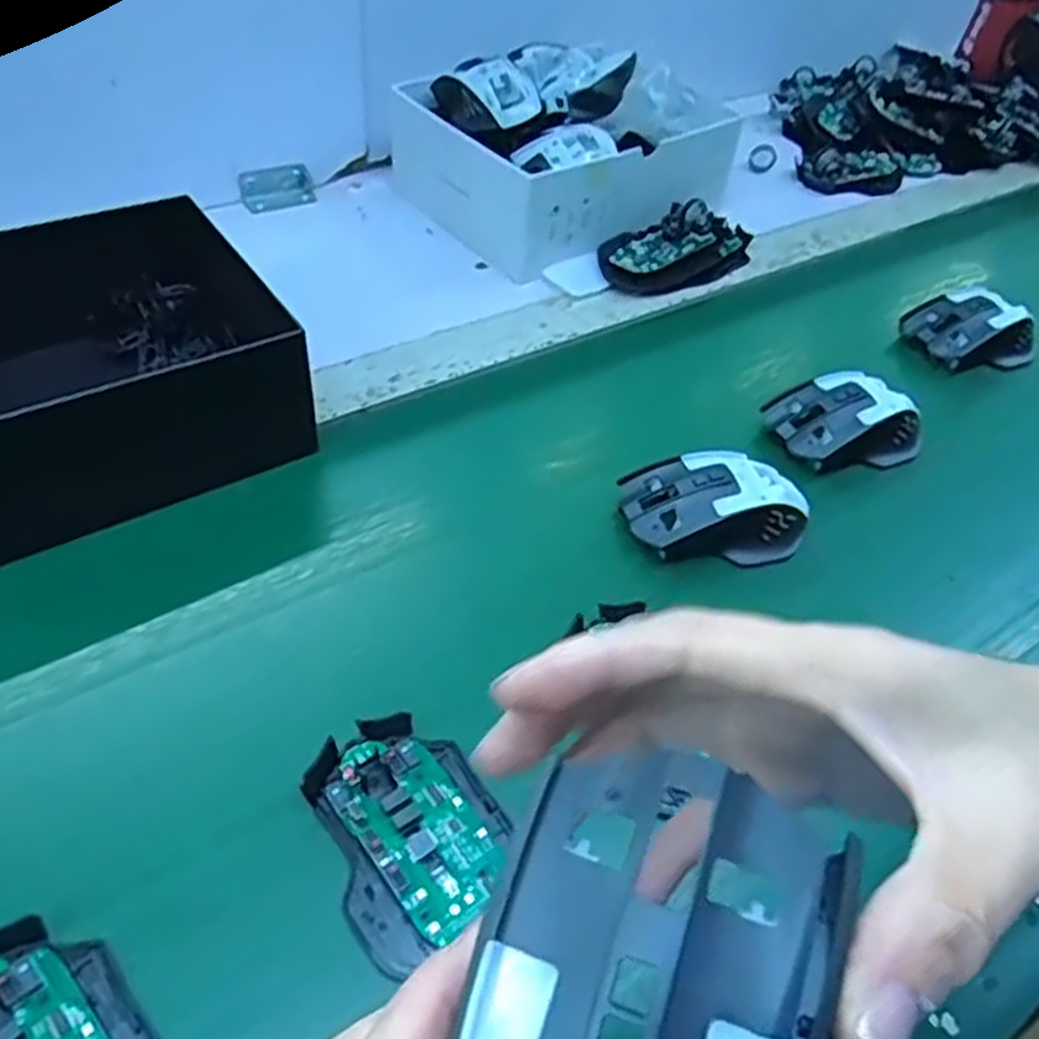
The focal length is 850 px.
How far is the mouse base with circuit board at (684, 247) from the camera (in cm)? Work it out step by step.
Edge pixels: (620, 292), (741, 226)
True size ≈ 11.3 cm
Size in the image = √((741 − 620)² + (292 − 226)²) = 138 px
Depth = focal length × true size / size in the image = 850 × 11.3 / 138 = 69.6 cm
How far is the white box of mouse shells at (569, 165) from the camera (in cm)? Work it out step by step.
Edge pixels: (410, 203), (712, 98)
True size ≈ 27.4 cm
Size in the image = √((712 − 410)² + (203 − 98)²) = 320 px
Depth = focal length × true size / size in the image = 850 × 27.4 / 320 = 72.8 cm
